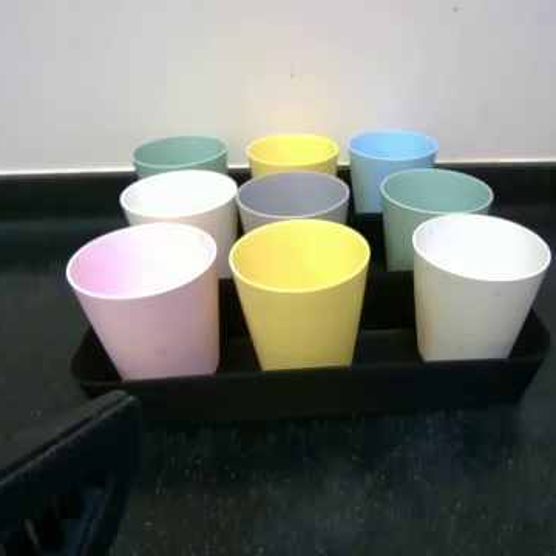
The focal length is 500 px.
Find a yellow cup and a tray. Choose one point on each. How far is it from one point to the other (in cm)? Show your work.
Yellow cup: at (300, 291), depth ≈ 23.2 cm
Tray: at (320, 388), depth ≈ 26.7 cm
Offset in the image plane ≈ 5.3 cm
Depth offset = 26.7 - 23.2 = 3.5 cm
Distance = sqrt(offset in the image plane^2 + depth offset^2) = sqrt(5.3^2 + 3.5^2) = 6.4 cm
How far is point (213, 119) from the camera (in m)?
0.446
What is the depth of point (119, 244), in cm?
28.0
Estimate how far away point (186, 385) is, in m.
0.255
